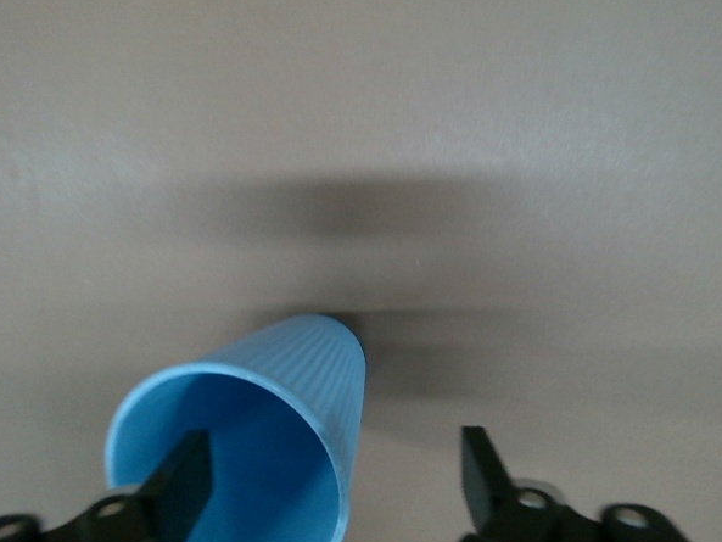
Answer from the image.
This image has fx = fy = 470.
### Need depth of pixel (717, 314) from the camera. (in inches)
8.3 in

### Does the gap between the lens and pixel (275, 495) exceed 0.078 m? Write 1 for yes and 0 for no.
1

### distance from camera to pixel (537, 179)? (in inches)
8.4 in

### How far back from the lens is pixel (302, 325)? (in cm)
21.8 cm

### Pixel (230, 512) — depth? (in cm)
17.9 cm

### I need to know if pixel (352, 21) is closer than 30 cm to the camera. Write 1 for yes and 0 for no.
1

